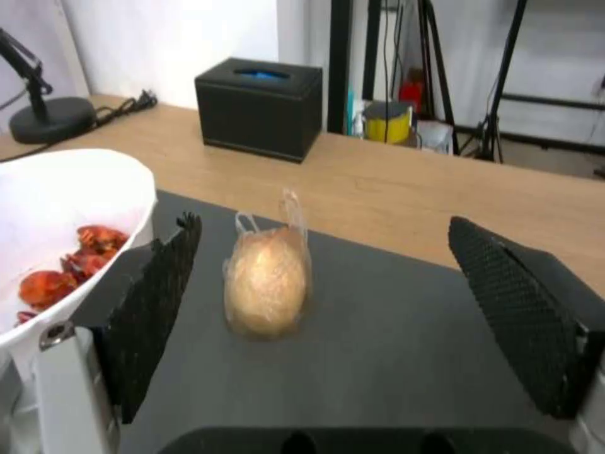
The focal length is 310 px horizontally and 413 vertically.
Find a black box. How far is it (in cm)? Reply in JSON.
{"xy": [261, 108], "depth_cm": 50.3}
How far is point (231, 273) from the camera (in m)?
0.288
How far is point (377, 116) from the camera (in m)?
0.840
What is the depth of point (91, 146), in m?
0.584
